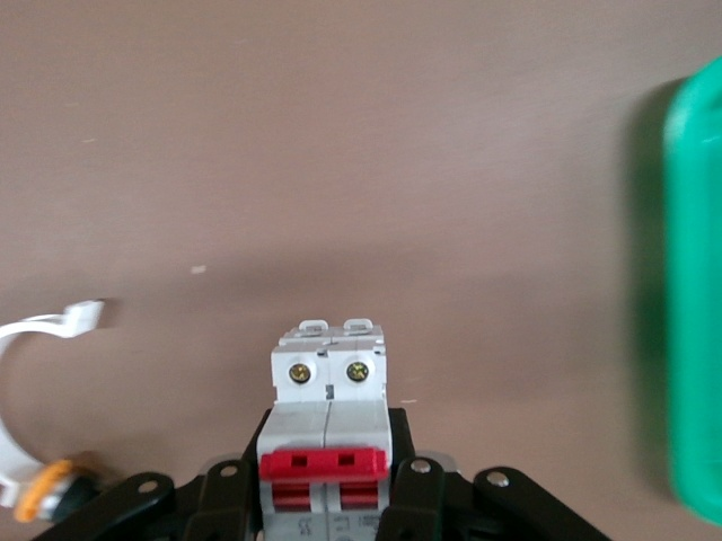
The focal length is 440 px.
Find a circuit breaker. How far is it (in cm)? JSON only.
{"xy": [328, 434], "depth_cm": 11.9}
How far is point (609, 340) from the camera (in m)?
0.27
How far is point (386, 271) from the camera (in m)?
0.27
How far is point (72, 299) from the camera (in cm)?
28.6
